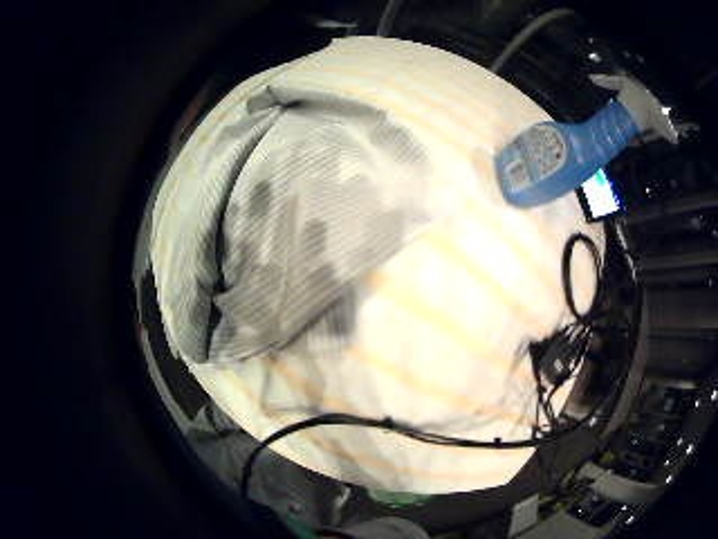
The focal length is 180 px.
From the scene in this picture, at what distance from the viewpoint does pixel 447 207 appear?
19.5 cm

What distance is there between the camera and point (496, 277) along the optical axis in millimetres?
199

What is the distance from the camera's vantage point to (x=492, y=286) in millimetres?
196

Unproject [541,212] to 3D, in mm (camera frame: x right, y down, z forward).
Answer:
(189, -93, 237)

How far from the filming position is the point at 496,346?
0.624ft

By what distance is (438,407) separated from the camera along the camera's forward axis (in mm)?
163

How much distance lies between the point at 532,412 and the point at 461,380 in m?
0.181

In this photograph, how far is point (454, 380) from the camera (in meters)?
0.171

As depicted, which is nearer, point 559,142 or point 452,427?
point 559,142

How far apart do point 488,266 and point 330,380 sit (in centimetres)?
20.1

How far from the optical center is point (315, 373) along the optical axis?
0.135 metres

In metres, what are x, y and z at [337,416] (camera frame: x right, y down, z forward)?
(-0.081, 0.141, 0.129)

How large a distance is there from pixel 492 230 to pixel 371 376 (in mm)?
205

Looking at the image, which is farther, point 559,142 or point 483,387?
point 483,387

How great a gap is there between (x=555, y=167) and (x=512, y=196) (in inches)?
2.70

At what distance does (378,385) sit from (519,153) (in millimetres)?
295

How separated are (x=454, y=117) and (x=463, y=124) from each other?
0.75 inches

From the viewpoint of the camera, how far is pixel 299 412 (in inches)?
4.81

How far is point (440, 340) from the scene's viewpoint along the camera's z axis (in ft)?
0.565

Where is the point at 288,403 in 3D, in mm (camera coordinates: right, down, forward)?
(-134, 133, 120)
